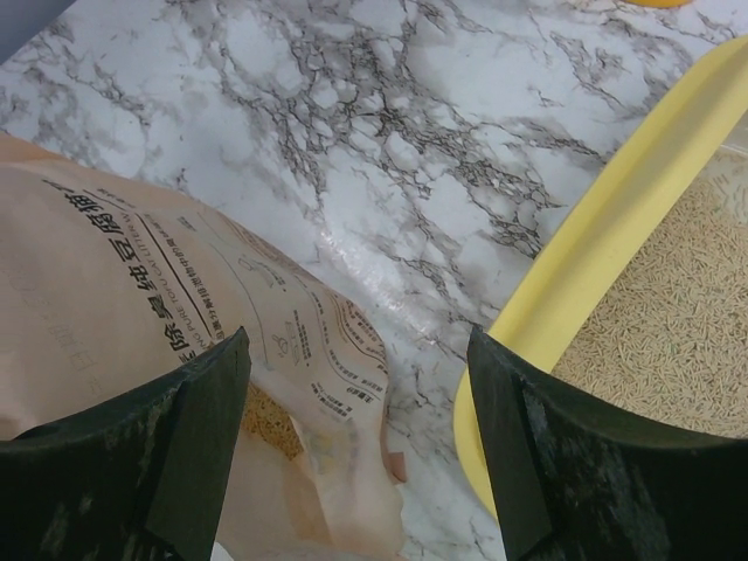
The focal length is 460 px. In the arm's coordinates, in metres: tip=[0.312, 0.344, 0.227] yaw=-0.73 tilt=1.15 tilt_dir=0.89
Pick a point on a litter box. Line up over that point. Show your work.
Litter box: at (620, 303)
Where the gripper would land: (402, 383)
Gap right in the picture ≈ 0.157 m
Gap up in the picture ≈ 0.051 m
Picture right, in the arm's axes = (cos(yaw), sin(yaw)) = (cos(-0.73), sin(-0.73)) = (0.745, -0.667)
Picture up, in the arm's axes = (-sin(yaw), cos(yaw)) = (0.667, 0.745)
Move = gap right · picture right + gap up · picture up = 0.157 · (0.745, -0.667) + 0.051 · (0.667, 0.745) = (0.151, -0.067) m
New position = tip + move = (0.312, 0.344) + (0.151, -0.067) = (0.463, 0.277) m
Distance to move = √(0.151² + (-0.067)²) = 0.165 m
Lined up already (within 0.02 m)? 0.165 ≥ 0.02, so no
